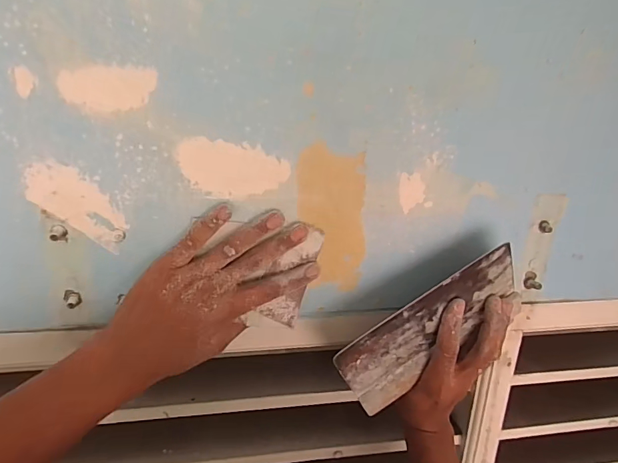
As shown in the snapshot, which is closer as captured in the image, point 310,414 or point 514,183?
point 514,183

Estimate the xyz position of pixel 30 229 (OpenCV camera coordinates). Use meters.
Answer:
(-0.232, -0.001, 0.333)

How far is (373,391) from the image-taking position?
0.40 m

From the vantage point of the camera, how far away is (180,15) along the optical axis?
304 mm

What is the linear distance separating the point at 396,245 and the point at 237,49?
22.8 cm

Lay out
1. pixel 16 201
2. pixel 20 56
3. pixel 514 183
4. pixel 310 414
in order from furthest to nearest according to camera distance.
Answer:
pixel 310 414
pixel 514 183
pixel 16 201
pixel 20 56

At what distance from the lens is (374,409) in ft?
1.33

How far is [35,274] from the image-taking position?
34.7cm

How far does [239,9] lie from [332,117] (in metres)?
0.11

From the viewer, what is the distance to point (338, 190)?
37.1 centimetres

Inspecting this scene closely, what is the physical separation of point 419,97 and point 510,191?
13.6 cm

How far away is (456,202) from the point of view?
0.39 meters

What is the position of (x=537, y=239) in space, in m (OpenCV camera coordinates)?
(0.240, 0.008, 0.420)

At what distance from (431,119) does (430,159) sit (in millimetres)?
35

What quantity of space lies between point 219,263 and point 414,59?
0.798 ft

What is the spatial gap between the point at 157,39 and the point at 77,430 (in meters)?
0.30

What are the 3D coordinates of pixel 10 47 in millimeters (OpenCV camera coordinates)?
(-218, -134, 292)

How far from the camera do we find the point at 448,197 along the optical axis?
15.19 inches

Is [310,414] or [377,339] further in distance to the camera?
[310,414]

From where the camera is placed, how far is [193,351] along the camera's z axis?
0.34m

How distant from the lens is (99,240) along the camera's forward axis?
0.34 metres

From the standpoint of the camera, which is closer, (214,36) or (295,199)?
(214,36)

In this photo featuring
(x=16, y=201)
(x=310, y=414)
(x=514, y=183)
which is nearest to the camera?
(x=16, y=201)
